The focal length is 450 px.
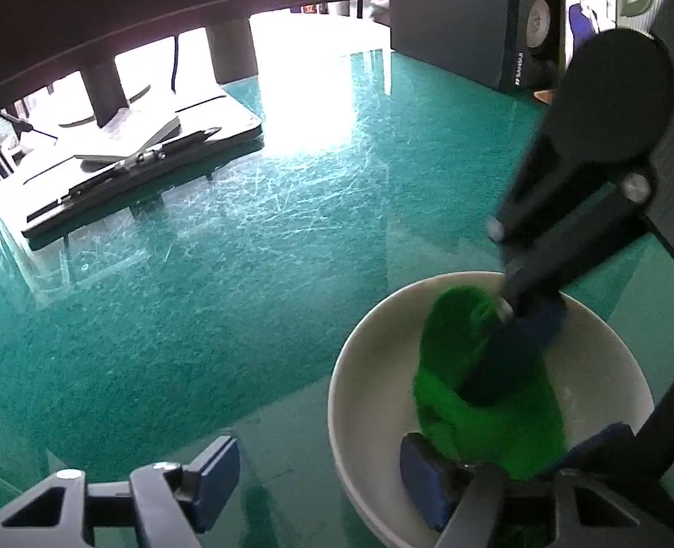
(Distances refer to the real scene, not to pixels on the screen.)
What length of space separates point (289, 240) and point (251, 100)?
238mm

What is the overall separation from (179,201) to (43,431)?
18.1 centimetres

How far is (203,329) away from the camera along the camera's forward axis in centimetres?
21.3

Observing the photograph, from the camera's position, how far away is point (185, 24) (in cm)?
29.7

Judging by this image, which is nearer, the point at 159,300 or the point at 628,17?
the point at 159,300

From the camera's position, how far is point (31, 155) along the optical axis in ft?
1.266

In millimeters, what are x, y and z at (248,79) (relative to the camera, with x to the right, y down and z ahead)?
(-100, -230, 479)

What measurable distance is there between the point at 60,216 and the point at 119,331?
147mm

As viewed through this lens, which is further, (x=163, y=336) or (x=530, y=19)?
(x=530, y=19)

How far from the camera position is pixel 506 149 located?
337mm

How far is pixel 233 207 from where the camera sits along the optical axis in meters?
0.287

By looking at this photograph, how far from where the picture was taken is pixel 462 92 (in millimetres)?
426

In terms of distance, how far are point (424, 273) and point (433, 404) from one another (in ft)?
0.328

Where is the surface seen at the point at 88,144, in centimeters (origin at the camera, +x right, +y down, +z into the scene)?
(-22.0, -12.4, 34.6)

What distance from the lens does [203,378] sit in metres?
0.192

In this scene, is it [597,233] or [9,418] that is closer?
[597,233]

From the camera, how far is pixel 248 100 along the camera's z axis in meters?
0.426
